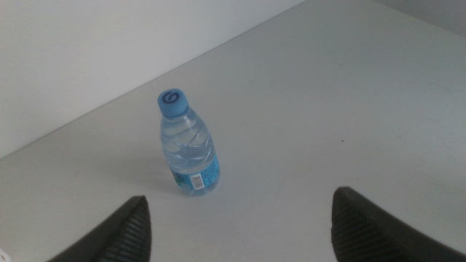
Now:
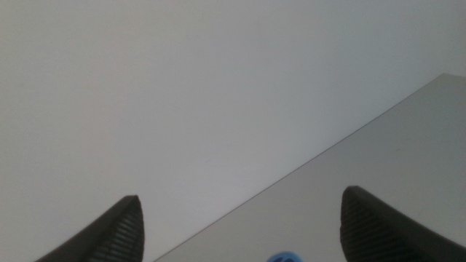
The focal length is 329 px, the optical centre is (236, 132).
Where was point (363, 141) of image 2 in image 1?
[261, 34]
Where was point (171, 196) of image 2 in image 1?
[89, 65]
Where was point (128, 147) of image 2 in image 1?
[45, 15]
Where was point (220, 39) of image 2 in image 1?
out of view
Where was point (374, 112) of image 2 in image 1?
[275, 10]
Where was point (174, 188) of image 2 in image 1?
[91, 59]
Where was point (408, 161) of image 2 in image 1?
[290, 52]
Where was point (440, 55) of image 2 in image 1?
out of view
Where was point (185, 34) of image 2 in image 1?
out of view
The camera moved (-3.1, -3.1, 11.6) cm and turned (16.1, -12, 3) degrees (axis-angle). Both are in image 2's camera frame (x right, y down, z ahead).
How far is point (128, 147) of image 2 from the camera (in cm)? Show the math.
Same point in image 1: (45, 15)
Lens distortion: small
Corrected for the turn = (45, 15) rotated by (-16.1, 12, -3) degrees = (133, 125)
Parallax in y = 125 − 147 = -22 px
Pixels from centre = 125 − 132 = -7 px
Depth = (focal length × move down − pixels from centre × move ahead) / parallax = (329 × (-3.1) − (-7) × 11.6) / (-22) = (-1019.9 − (-81.2)) / (-22) = -938.7 / (-22) = 42.7 cm
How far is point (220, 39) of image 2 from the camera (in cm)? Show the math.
Same point in image 1: out of view, so can't triangulate
Depth ≈ 41.9 cm
